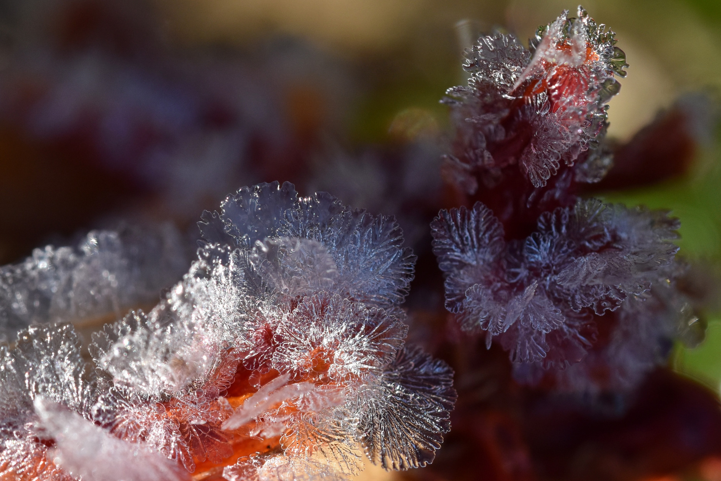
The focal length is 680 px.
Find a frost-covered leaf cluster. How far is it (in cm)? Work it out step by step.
Pixel: (540, 220)
Edges: (509, 35), (589, 390)
Apparent span = sqrt((589 - 509)^2 + (390 - 35)^2) = 364 px
Real span: about 1.2 cm
Depth = focal length * real span / apparent span = 680 * 1.2 / 364 = 2.2 cm
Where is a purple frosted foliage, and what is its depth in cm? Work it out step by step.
Pixel: (289, 329)
Edges: (90, 347), (445, 364)
Apparent span = sqrt((445 - 90)^2 + (364 - 347)^2) = 355 px
Real span: about 1.1 cm
Depth = focal length * real span / apparent span = 680 * 1.1 / 355 = 2.1 cm
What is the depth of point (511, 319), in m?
0.02
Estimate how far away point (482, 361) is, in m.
0.03
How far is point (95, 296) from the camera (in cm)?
2.9
